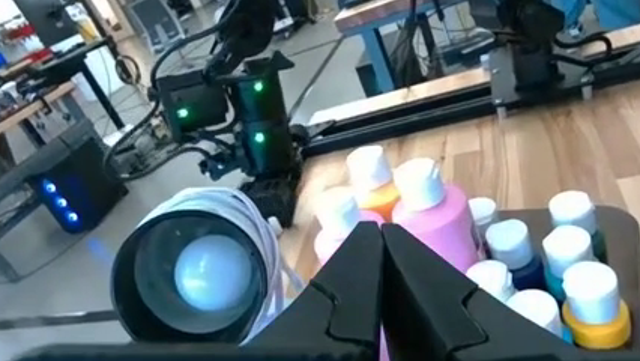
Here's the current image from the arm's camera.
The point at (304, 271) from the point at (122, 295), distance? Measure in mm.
Approx. 232 millimetres.
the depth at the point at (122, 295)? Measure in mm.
Approx. 358 millimetres.
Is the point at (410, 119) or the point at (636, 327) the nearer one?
The point at (636, 327).
